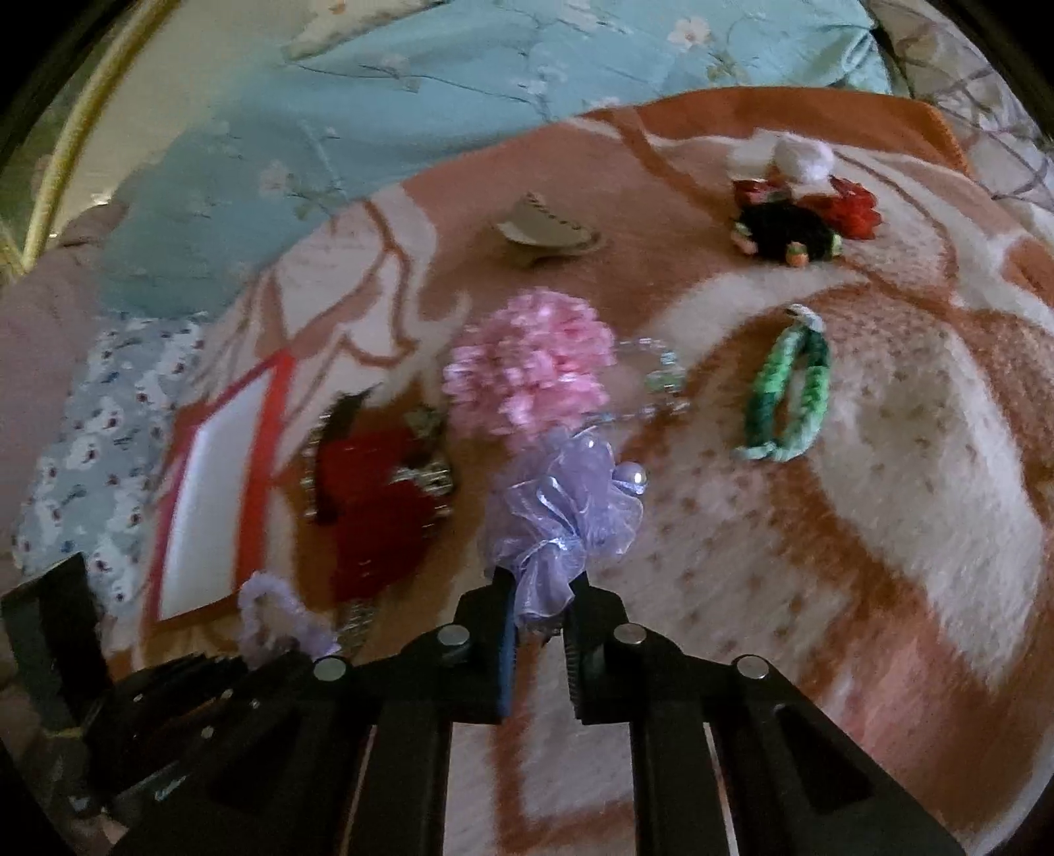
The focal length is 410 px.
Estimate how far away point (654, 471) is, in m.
0.168
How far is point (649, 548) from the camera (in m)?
0.148
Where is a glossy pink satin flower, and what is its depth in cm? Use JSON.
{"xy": [521, 373], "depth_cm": 18.4}
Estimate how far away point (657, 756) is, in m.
0.043
